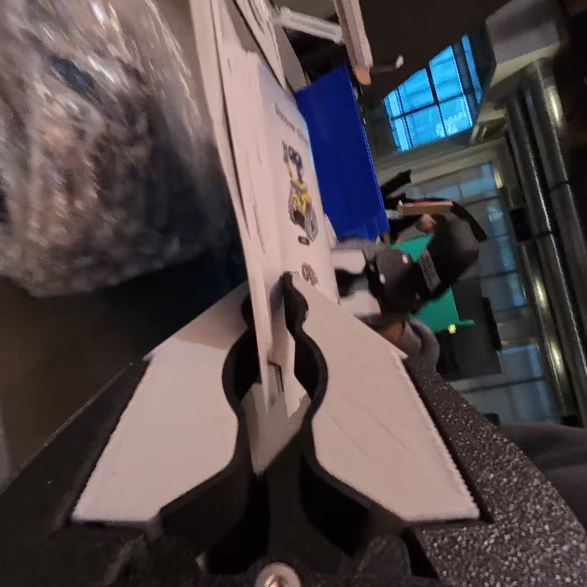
the spot at pixel (86,224) camera range - 13.2 centimetres.
the spot at pixel (452,267) z distance from camera - 38.9 centimetres.
camera depth of the spot at pixel (307,563) - 24.5 centimetres.
camera range to the spot at pixel (382,382) - 8.8 centimetres.
farther item, the spot at pixel (99,128) vs the spot at pixel (126,425) - The spot at pixel (99,128).
the spot at pixel (276,532) distance from lens - 22.2 centimetres.
